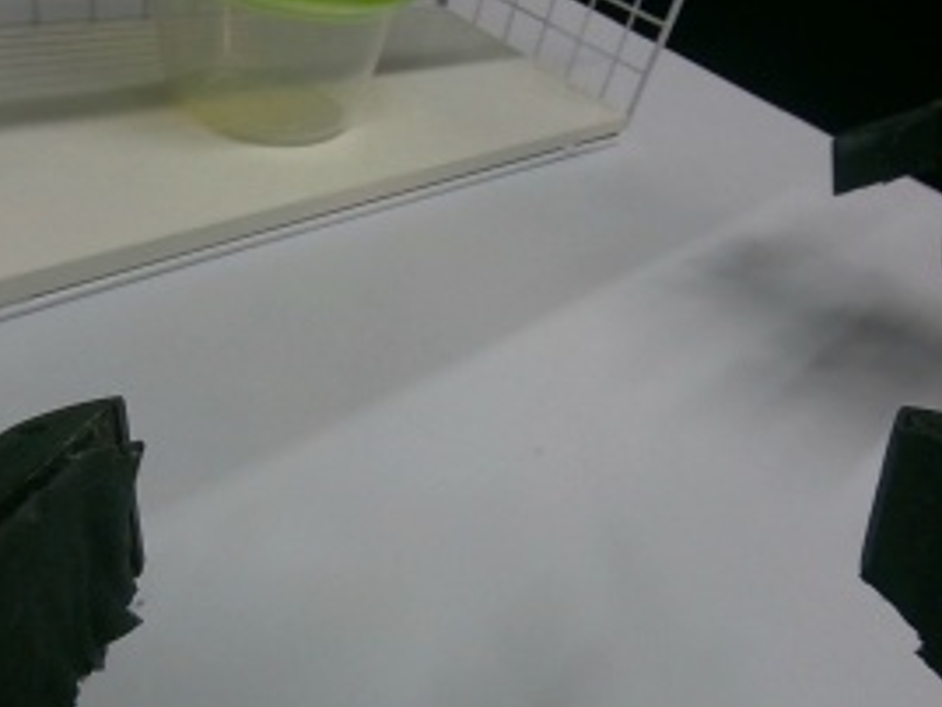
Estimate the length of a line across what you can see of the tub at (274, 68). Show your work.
Actual size ~ 8.1 cm
Opposite edges: (169, 66), (376, 66)
Size in pixels = 376 - 169 = 207 px
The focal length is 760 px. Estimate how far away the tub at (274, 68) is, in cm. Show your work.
Distance from the camera = focal length * actual size / size in pixels = 760 * 8.1 / 207 = 29.7 cm
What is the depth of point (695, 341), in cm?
30.6
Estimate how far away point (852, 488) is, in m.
0.264
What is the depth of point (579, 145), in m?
0.407
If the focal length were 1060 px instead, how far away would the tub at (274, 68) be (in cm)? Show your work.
Distance from the camera = focal length * actual size / size in pixels = 1060 * 8.1 / 207 = 41.5 cm
